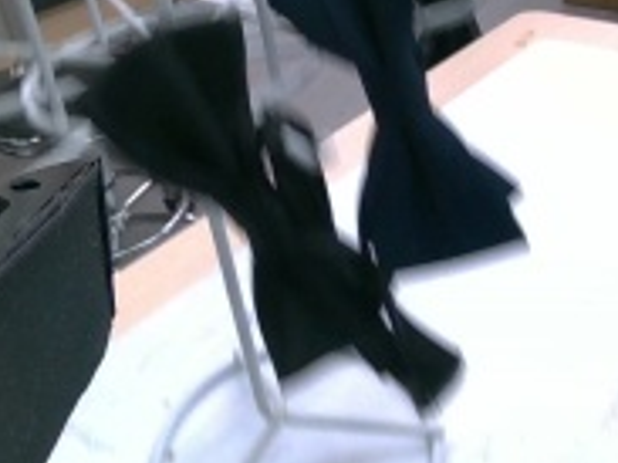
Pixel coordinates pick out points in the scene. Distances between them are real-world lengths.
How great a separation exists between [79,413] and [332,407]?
134mm

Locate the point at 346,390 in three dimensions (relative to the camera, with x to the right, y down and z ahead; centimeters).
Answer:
(1.9, 8.0, 38.4)

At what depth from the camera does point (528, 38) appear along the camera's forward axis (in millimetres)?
735

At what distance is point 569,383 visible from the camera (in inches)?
14.44

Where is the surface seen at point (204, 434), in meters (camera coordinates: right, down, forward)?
(-0.052, 0.100, 0.375)

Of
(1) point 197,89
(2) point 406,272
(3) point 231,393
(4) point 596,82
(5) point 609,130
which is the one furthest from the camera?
(4) point 596,82

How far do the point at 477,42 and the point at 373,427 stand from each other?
0.499 meters

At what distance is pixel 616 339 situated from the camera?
15.12 inches

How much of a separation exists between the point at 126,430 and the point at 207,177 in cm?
23.3

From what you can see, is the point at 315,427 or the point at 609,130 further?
the point at 609,130

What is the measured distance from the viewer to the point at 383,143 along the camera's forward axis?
0.211m

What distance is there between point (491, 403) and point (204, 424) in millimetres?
143

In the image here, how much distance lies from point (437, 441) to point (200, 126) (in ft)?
0.732

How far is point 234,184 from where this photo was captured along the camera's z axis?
19.2cm

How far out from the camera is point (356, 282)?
0.215 m

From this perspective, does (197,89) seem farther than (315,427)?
No

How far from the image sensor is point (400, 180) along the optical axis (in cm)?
21.5

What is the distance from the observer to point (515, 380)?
374 mm

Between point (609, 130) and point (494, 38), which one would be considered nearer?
point (609, 130)

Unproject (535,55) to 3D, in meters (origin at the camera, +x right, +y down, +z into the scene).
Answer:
(0.207, -0.161, 0.656)

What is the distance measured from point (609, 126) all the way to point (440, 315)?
23.9cm

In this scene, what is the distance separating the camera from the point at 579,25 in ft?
2.454

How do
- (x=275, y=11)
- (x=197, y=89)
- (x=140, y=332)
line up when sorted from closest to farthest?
(x=197, y=89) → (x=275, y=11) → (x=140, y=332)
